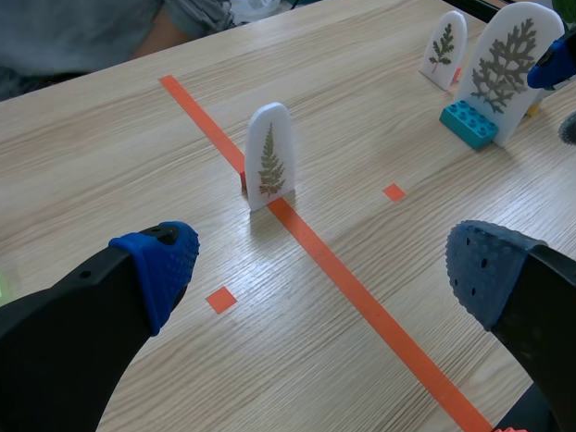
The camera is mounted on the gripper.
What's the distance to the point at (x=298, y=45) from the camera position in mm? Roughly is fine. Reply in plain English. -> The point at (x=298, y=45) is at a depth of 573 mm.
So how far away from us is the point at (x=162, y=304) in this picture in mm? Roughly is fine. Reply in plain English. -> The depth at the point at (x=162, y=304) is 98 mm.
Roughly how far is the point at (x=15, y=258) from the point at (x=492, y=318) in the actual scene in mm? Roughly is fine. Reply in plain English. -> Measured point to point, the point at (x=15, y=258) and the point at (x=492, y=318) are 393 mm apart.
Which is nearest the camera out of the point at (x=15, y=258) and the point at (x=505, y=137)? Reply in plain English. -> Of the point at (x=15, y=258) and the point at (x=505, y=137), nearest the camera position is the point at (x=15, y=258).
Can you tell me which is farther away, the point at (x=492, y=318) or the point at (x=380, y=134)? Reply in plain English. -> In this photo, of the point at (x=492, y=318) and the point at (x=380, y=134), the more distant one is the point at (x=380, y=134).
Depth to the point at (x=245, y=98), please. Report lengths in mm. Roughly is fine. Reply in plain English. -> The range from the camera to the point at (x=245, y=98) is 490 mm.
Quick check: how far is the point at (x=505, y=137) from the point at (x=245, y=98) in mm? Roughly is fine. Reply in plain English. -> In the real scene, the point at (x=505, y=137) and the point at (x=245, y=98) are separated by 334 mm, point to point.
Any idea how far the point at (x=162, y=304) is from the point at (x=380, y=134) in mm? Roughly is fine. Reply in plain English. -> Between the point at (x=162, y=304) and the point at (x=380, y=134), the distance is 409 mm.
